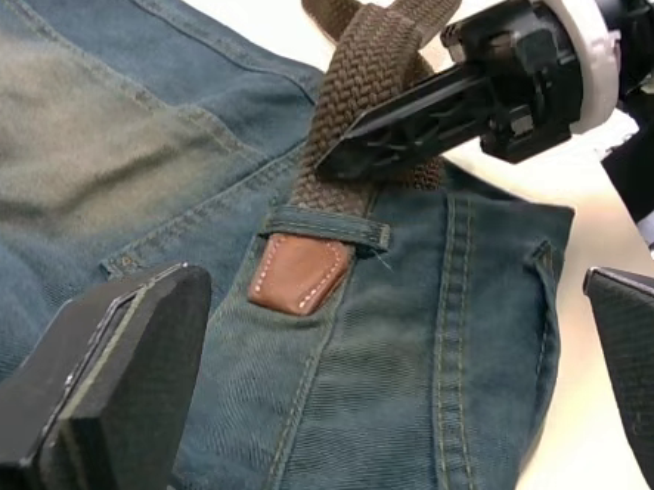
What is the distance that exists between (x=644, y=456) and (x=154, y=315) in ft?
0.238

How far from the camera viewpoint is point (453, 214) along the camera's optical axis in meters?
0.264

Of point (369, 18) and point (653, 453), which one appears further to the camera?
point (369, 18)

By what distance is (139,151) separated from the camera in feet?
0.887

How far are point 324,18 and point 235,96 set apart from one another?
0.089 meters

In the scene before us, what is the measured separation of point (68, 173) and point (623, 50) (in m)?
0.231

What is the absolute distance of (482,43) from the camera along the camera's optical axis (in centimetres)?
22.0

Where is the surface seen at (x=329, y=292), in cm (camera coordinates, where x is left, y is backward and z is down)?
(-0.1, -22.6, 1.9)

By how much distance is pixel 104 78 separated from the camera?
31.2 centimetres

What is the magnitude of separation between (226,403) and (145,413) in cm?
11.8

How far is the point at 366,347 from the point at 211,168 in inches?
4.44

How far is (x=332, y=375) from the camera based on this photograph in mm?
200

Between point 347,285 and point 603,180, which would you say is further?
point 603,180

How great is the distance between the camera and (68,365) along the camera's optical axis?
0.215 feet

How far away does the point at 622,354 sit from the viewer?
0.089 m

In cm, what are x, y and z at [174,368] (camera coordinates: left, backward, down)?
(2.1, -8.4, 1.7)

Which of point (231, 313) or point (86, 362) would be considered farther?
point (231, 313)

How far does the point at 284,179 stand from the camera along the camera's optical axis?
270 millimetres

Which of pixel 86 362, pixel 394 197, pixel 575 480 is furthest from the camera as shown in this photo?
pixel 394 197

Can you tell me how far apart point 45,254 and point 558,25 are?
0.681ft

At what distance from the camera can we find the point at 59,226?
0.751 feet

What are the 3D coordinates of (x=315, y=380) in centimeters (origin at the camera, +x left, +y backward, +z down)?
(0.4, -19.8, 4.6)

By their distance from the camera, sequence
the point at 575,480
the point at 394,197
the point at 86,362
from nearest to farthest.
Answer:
the point at 86,362, the point at 575,480, the point at 394,197
